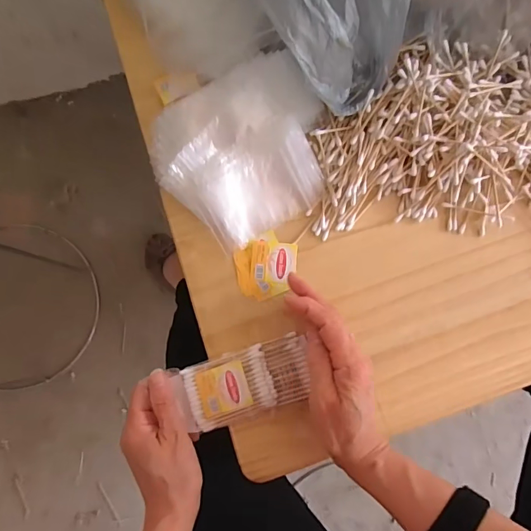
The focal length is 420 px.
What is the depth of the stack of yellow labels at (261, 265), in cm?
39.8
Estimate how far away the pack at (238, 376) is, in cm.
37.8
